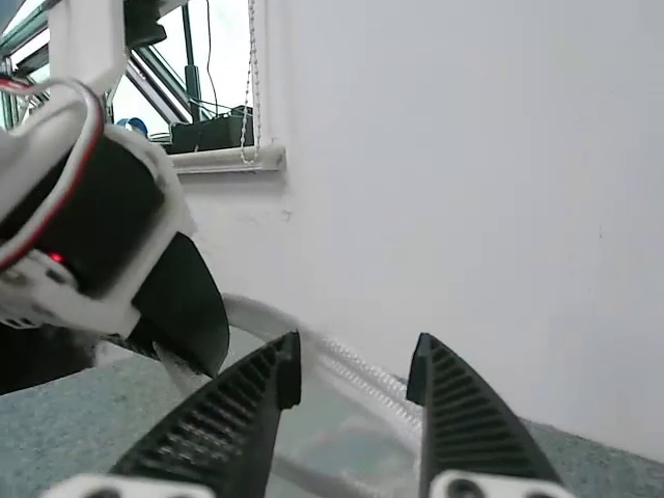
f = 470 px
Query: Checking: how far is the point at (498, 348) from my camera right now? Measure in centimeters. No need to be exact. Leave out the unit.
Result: 46
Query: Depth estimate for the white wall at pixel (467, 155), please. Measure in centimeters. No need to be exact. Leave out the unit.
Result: 45
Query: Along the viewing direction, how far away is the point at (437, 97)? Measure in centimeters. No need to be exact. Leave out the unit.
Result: 47
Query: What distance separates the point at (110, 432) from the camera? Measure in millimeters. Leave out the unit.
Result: 439
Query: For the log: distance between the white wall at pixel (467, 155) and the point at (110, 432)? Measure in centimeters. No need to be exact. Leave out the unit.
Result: 43
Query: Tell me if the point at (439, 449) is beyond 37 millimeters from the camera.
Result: yes
